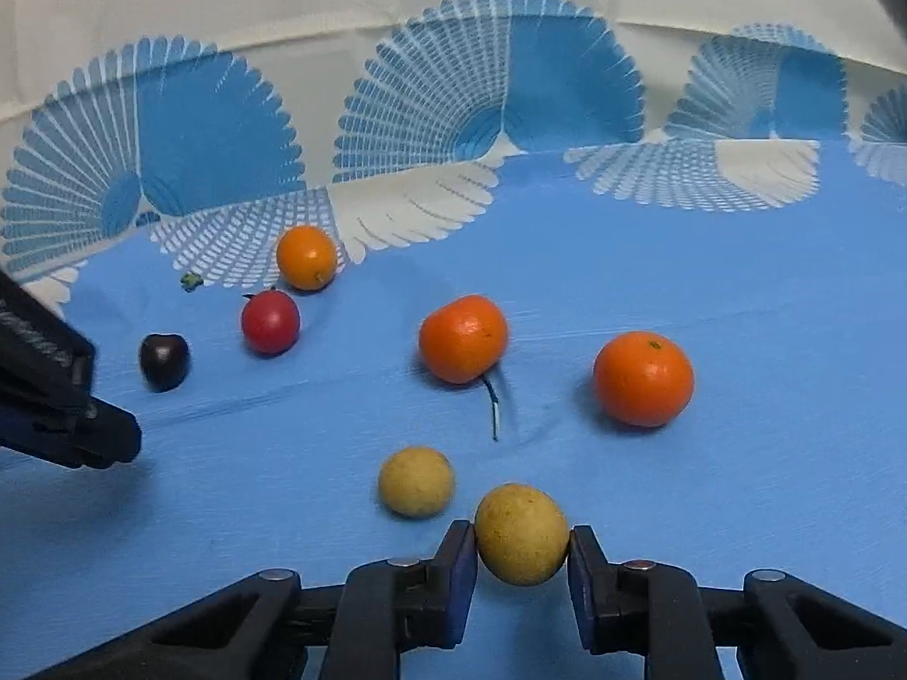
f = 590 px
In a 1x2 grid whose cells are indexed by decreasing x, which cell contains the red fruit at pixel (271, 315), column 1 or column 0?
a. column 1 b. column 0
a.
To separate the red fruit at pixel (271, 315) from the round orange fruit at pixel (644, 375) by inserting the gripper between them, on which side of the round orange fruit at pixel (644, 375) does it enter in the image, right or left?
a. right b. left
b.
